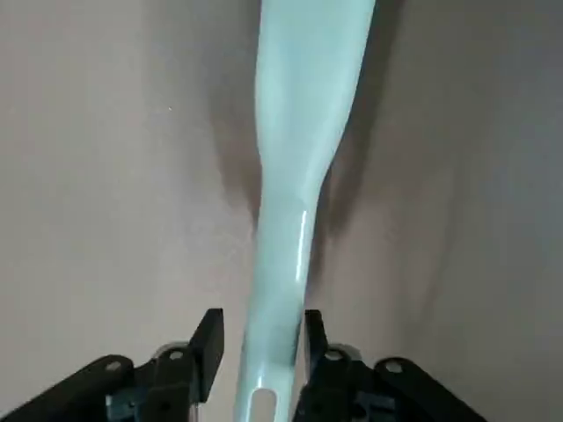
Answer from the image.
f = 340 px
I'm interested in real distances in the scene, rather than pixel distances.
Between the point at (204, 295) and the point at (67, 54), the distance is 15.5 cm.
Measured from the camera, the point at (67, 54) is 17.2 cm away.
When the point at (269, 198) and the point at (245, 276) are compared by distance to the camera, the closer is the point at (269, 198).
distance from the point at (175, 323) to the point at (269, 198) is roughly 13.7 cm
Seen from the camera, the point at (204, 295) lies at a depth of 22.2 cm.
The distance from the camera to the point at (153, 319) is 23.2 cm.
